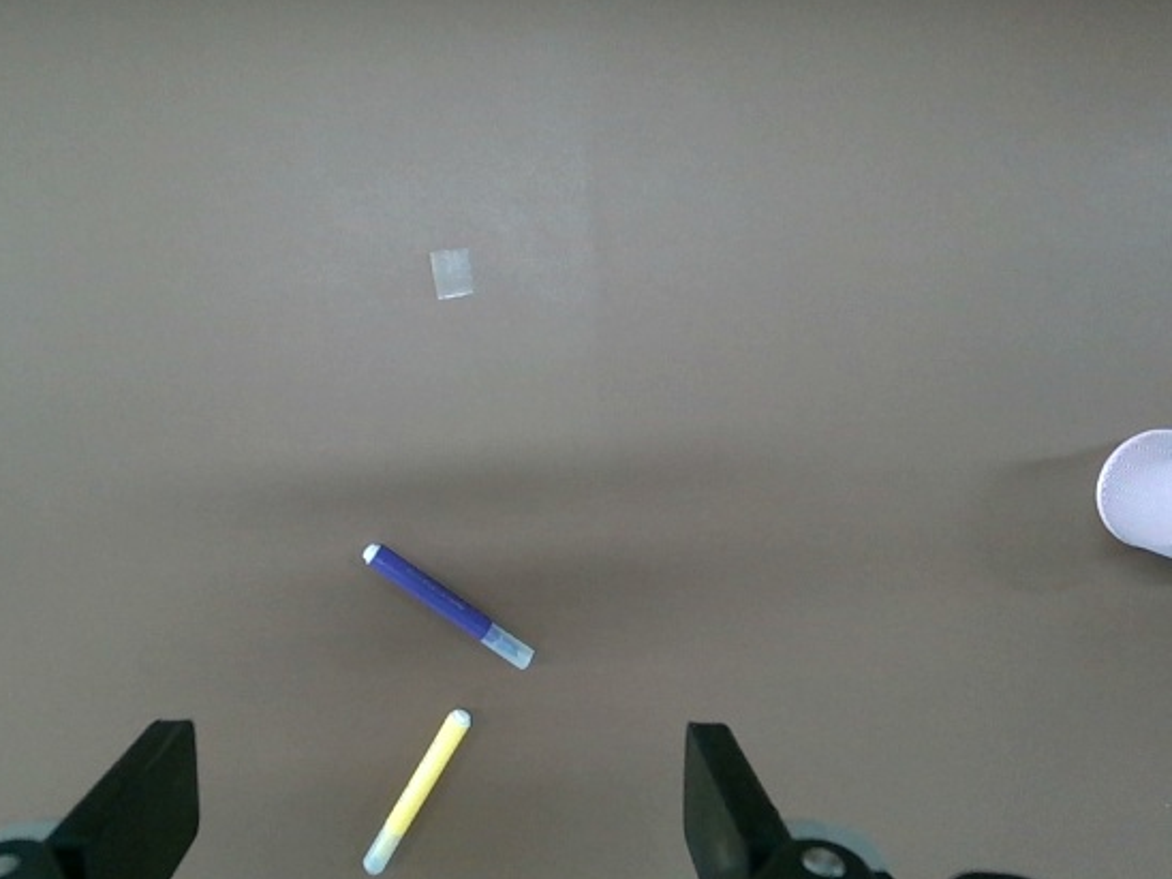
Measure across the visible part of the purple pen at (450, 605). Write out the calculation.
Physical size: about 13.4 cm
Edge pixels: (365, 548), (530, 660)
Size in the image = sqrt((530 - 365)^2 + (660 - 548)^2) = 199 px
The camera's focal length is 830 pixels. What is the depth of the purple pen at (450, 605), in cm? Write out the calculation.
Depth = focal length * physical size / size in the image = 830 * 13.4 / 199 = 55.9 cm
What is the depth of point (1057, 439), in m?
0.542
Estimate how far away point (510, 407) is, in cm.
54.0
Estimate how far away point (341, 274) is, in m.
0.529
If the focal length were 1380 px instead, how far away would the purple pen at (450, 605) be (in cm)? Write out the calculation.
Depth = focal length * physical size / size in the image = 1380 * 13.4 / 199 = 92.9 cm
